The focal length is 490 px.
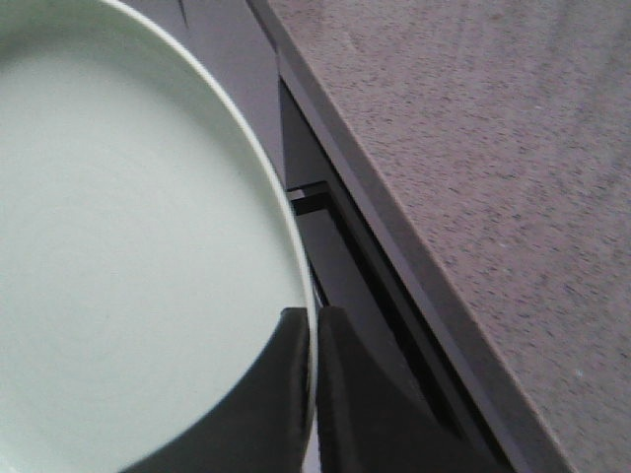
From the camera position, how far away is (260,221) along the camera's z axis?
136mm

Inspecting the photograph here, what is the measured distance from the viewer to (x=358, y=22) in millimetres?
517

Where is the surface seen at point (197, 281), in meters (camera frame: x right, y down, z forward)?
(-0.033, 0.019, 0.143)

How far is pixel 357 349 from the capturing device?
0.09 meters

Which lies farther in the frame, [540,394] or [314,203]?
[314,203]

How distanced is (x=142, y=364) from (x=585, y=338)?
0.22 m

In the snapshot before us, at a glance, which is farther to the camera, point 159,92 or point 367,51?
point 367,51

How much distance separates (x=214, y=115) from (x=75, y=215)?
0.06m

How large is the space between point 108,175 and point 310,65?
1.106ft

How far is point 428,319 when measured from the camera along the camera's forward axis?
31.0 centimetres

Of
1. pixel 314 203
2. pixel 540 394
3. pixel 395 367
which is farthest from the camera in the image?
pixel 314 203

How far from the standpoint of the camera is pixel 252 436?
65 millimetres

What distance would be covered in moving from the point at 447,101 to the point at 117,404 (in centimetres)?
34.8

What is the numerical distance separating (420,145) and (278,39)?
23.5cm

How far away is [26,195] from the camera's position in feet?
0.51

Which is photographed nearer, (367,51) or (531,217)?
(531,217)

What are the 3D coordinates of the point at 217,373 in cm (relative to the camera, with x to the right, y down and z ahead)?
(-2.7, 4.6, 14.1)

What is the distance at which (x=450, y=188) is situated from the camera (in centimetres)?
33.4

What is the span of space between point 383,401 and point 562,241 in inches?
10.37

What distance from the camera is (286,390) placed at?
7.8 centimetres

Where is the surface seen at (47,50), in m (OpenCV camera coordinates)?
(-0.080, -0.050, 0.149)

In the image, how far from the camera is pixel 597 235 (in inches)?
11.81

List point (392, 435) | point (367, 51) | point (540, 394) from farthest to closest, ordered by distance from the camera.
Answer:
point (367, 51)
point (540, 394)
point (392, 435)
